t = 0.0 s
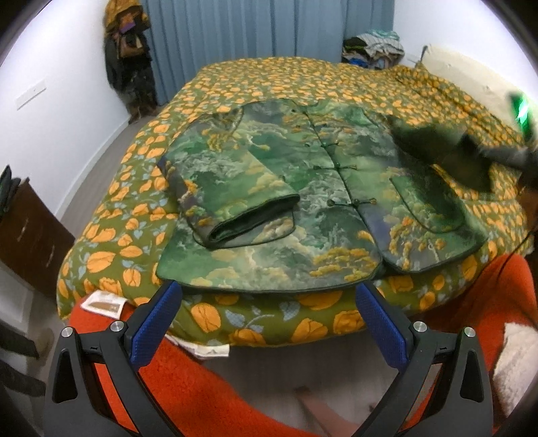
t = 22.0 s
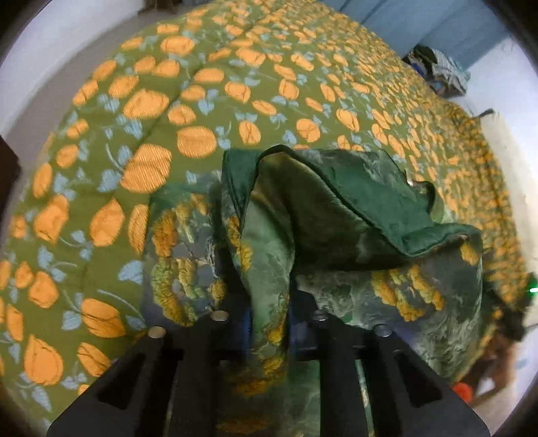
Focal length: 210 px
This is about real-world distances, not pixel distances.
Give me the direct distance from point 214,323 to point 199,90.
9.1 in

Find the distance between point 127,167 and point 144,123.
2.1 in

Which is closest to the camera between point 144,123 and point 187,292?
point 187,292

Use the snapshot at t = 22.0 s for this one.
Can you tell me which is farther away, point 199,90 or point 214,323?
point 199,90

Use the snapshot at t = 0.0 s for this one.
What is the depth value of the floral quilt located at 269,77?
34.7 in

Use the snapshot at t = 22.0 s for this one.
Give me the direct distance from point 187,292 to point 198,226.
2.0 in

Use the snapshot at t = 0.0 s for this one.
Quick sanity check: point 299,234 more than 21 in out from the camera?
no

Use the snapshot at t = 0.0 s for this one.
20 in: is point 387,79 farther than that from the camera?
yes

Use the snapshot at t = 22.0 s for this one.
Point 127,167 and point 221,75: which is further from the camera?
point 221,75

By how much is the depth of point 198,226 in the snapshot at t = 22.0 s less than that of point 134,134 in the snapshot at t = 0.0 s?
58.8 in

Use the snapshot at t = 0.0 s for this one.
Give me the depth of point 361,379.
19.2 in

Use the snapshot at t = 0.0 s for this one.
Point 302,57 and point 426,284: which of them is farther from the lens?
point 302,57

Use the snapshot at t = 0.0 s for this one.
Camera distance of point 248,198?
10.4 in

